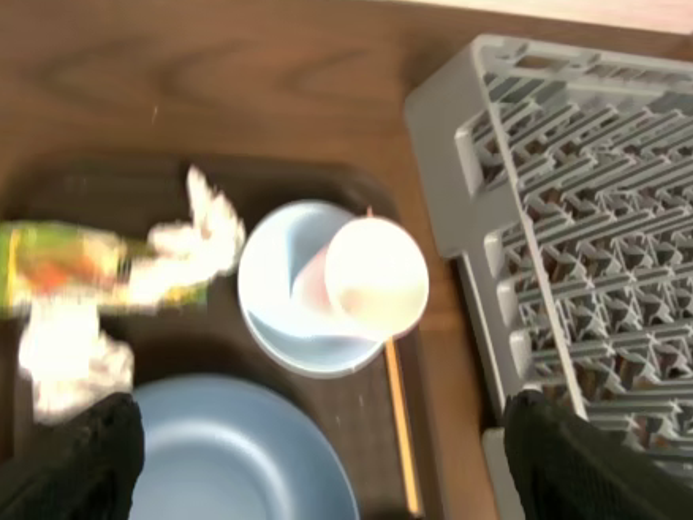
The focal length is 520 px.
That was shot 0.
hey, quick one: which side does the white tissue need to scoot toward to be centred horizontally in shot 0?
Right.
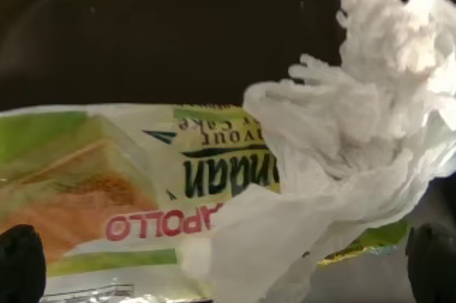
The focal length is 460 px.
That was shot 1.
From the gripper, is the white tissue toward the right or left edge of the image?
Right.
